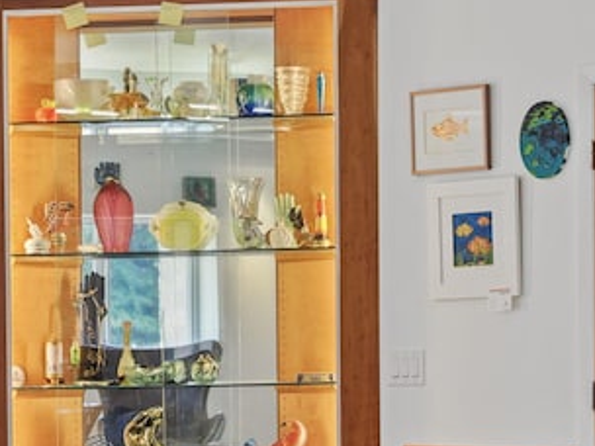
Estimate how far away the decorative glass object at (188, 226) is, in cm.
715.6
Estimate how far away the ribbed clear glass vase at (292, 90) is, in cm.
712.1
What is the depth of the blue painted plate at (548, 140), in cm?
667.6
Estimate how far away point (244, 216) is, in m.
7.160
